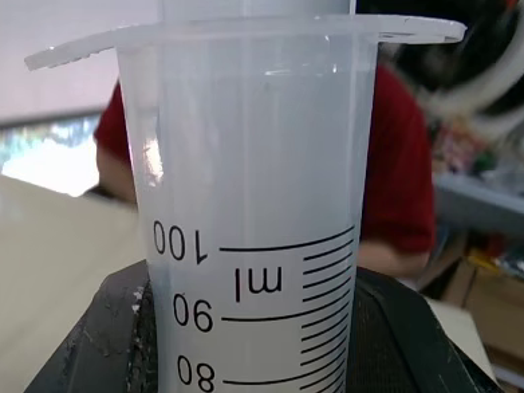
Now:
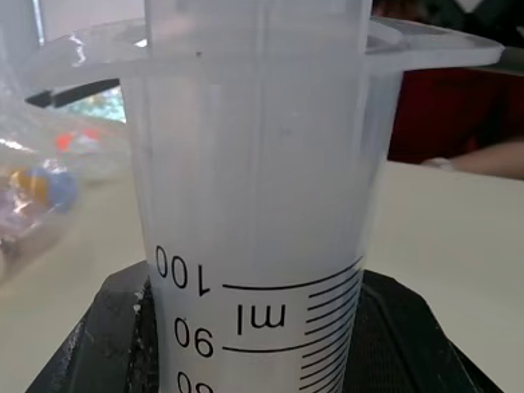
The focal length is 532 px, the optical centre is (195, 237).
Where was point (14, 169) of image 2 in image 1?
out of view
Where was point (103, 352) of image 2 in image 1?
on the gripper
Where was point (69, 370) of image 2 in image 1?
on the gripper
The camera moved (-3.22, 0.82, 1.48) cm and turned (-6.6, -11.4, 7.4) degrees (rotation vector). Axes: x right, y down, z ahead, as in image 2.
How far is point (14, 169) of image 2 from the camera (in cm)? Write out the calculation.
In image 1: out of view, so can't triangulate
Depth: about 40.0 cm
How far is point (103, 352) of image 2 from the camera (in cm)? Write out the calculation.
In image 1: it moves with the camera, so can't triangulate
Depth: about 6.8 cm
